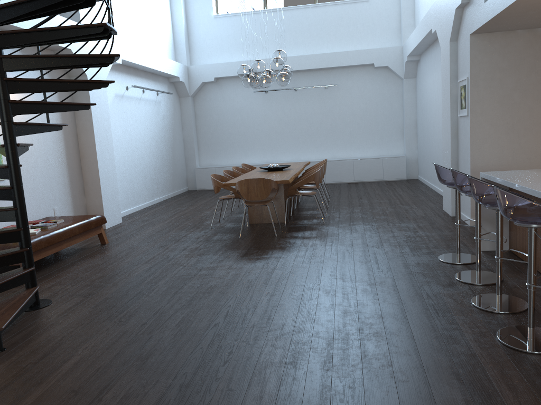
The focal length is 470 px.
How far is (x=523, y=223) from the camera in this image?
9.26 feet

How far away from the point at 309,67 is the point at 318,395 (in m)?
10.6

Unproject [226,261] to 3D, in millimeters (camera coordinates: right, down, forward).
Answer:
(-508, 679, 5399)

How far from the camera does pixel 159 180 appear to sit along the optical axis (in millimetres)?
11093

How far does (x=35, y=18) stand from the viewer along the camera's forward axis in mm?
3912

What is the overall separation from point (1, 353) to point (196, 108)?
33.9 ft

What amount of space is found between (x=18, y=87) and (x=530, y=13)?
5173 mm

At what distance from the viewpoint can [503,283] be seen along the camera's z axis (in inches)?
159

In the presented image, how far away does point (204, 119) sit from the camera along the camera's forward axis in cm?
1300

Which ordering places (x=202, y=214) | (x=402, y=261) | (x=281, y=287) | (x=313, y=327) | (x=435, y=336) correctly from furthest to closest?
(x=202, y=214)
(x=402, y=261)
(x=281, y=287)
(x=313, y=327)
(x=435, y=336)

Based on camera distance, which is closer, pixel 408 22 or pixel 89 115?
pixel 89 115

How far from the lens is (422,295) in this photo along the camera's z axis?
3.91 meters

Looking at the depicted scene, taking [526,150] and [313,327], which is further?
[526,150]

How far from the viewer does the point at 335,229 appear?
6.73m

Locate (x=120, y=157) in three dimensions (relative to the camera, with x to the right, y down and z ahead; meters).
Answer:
(-2.95, -0.88, 9.21)

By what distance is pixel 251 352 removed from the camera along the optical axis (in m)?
3.10

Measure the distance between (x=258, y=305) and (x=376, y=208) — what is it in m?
4.72

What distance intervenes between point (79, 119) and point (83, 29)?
13.6 feet

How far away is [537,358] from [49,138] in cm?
675

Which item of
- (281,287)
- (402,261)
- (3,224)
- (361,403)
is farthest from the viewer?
(3,224)

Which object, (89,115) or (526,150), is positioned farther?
(89,115)

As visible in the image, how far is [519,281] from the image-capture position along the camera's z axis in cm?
409

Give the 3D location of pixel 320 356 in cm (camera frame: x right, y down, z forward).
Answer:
(32, 98, 298)
